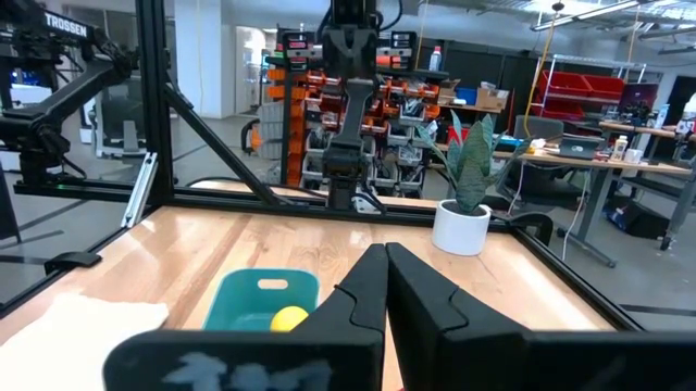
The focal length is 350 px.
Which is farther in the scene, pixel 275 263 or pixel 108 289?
pixel 275 263

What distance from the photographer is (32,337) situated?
335mm

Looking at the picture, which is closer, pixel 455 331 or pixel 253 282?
pixel 455 331

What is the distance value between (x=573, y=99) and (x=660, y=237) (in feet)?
5.199

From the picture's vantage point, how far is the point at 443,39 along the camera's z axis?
4.261 m

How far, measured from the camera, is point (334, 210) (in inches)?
28.32

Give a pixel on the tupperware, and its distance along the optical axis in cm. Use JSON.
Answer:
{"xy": [261, 299], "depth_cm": 40.3}

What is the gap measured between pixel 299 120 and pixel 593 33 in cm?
409.9

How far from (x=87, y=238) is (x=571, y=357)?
9.004ft

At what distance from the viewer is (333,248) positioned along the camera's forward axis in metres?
0.596

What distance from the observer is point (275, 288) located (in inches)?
16.01

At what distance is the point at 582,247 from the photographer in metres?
2.765

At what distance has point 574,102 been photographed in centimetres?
374.6

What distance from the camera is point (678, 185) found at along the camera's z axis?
3179 mm

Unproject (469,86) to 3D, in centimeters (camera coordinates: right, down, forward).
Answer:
(141.6, -132.4, 417.3)

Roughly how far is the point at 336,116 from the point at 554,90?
107.17 inches

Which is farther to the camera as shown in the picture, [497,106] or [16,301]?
[497,106]

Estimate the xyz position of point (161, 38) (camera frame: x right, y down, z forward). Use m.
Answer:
(-0.326, -0.276, 0.605)

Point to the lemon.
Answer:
[289,318]
